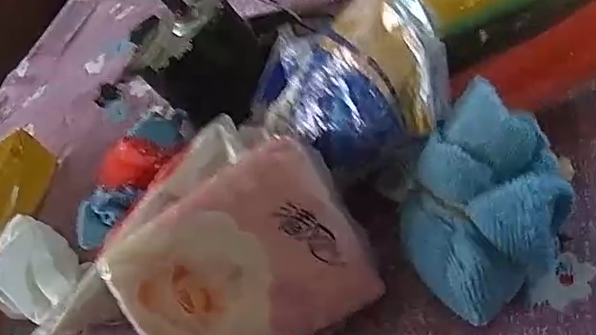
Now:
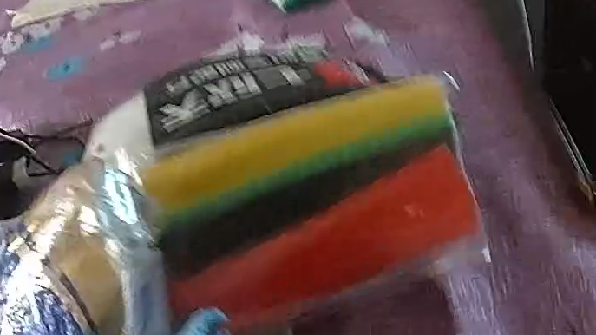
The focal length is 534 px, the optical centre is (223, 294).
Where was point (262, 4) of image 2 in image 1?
out of view
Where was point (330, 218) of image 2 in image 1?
[562, 26]
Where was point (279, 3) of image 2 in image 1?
out of view
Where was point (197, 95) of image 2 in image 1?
out of view
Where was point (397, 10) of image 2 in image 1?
out of view
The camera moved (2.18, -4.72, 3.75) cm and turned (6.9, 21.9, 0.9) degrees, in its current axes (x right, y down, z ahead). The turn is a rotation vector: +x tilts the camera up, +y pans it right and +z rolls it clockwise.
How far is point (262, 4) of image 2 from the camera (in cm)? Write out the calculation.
Match in image 1: out of view, so can't triangulate
Estimated depth ~ 25.6 cm
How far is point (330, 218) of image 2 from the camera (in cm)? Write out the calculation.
Match in image 1: (562, 26)
Lens distortion: too large to triangulate
Estimated depth ~ 12.3 cm
